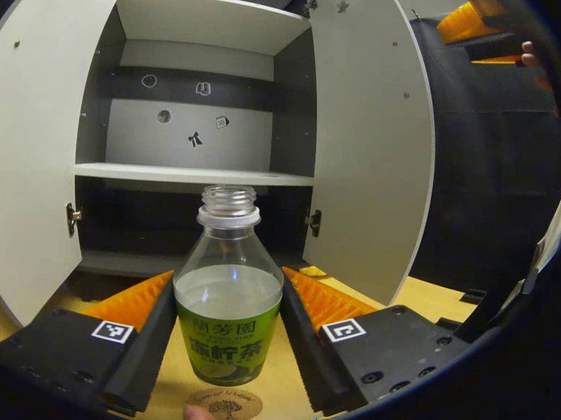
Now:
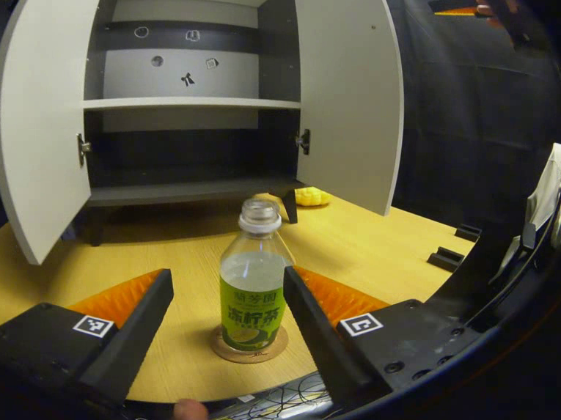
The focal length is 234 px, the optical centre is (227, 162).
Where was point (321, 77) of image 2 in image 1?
[339, 149]
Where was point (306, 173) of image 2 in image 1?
[313, 254]
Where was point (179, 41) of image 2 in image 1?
[188, 94]
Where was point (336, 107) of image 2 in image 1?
[353, 188]
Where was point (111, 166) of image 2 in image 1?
[107, 225]
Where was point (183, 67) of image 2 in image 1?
[191, 125]
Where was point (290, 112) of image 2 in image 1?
[301, 190]
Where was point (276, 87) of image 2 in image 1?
[290, 153]
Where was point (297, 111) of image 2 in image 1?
[309, 189]
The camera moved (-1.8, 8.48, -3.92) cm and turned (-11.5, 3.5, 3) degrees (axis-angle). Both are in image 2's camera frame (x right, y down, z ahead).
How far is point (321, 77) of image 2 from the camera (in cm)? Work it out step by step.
Same point in image 1: (339, 149)
Lens distortion: too large to triangulate
Depth ~ 42.4 cm
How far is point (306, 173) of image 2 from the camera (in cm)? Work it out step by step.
Same point in image 1: (313, 254)
Lens distortion: too large to triangulate
Depth ~ 49.8 cm
